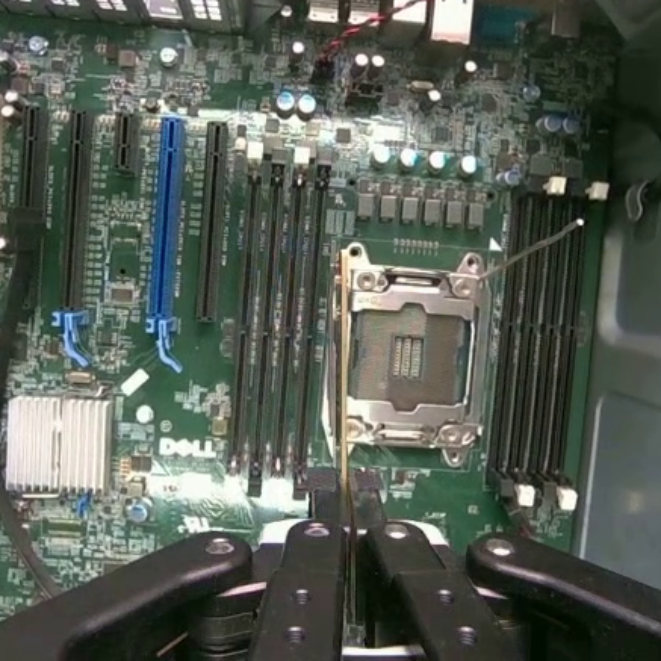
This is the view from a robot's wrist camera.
Taking min over x of the image's centre point and the finned silver heatsink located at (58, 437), which would be picked, the object or the centre?
A) the centre
B) the object
Answer: B) the object
Is the finned silver heatsink closest to the left or right edge of the photo?
A) left
B) right
Answer: A) left
